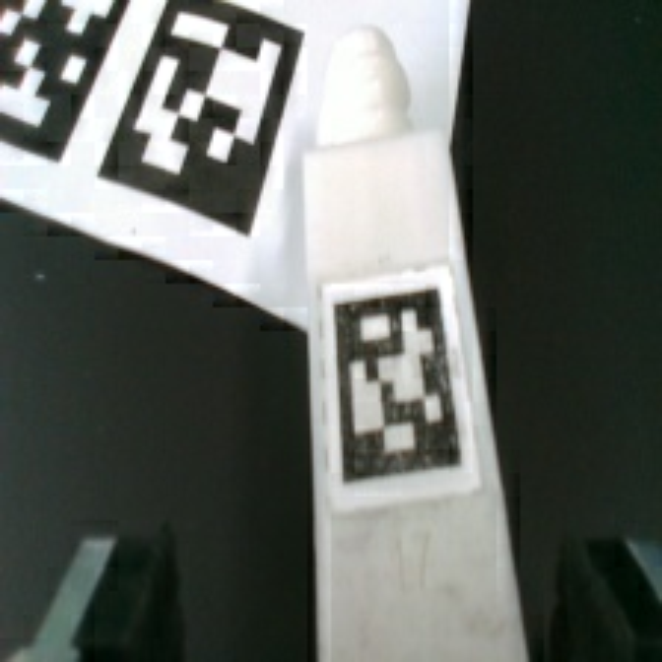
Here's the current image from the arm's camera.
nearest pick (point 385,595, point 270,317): point 385,595
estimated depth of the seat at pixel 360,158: seat not found
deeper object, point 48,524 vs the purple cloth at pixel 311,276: not found
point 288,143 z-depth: 13.6 cm
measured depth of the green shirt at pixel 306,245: no green shirt in this image
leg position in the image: 385,356
